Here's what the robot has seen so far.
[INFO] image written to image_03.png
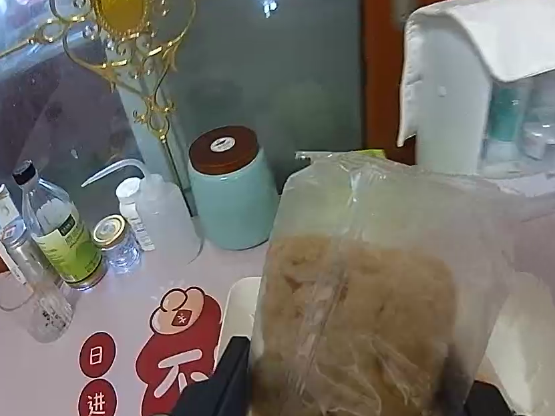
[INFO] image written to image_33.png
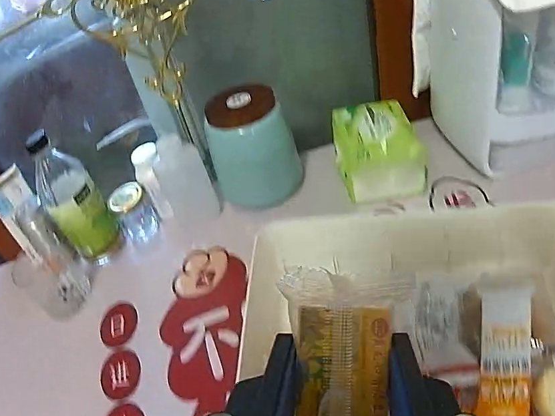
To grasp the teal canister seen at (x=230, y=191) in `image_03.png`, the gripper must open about 10.3 centimetres.
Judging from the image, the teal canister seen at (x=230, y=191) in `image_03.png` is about 16.2 centimetres long.
